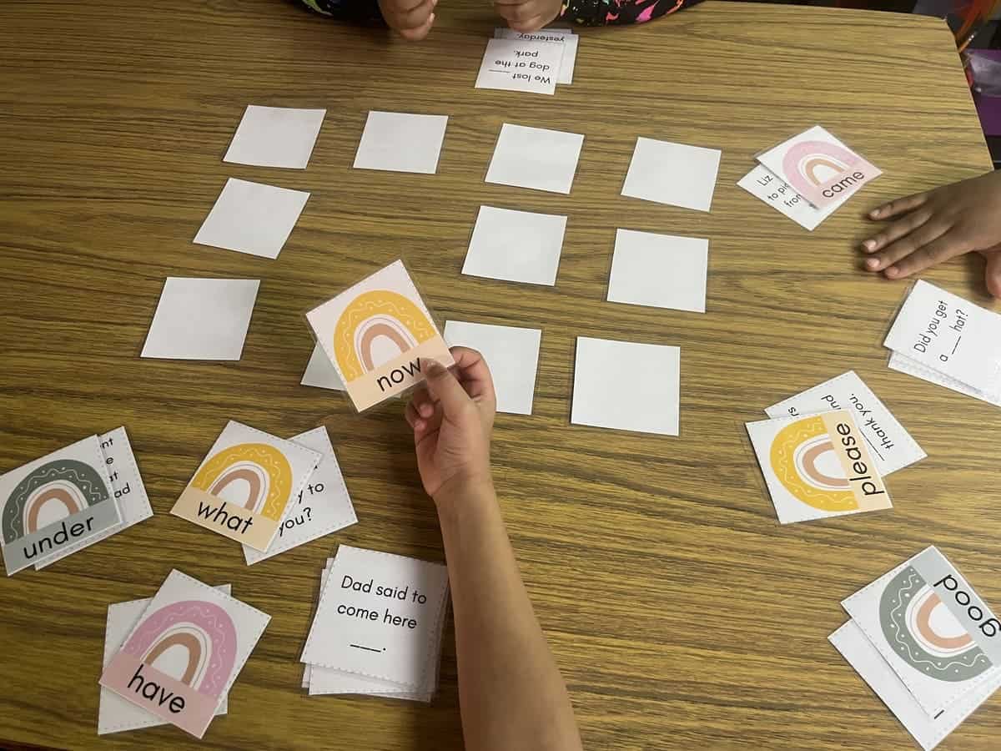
[request] Distance, the yellow rainbow card located at [379, 336] to pixel [741, 16]?
[reply] 483 millimetres.
[request] How far from the camera would you say the yellow rainbow card located at [379, 336] is?
[reply] 621 millimetres.
[request] In this picture, how far from the camera is pixel [741, 16]?
[reply] 848 millimetres.
[request] For this image, determine the depth of pixel [353, 490].
[reply] 609 millimetres.
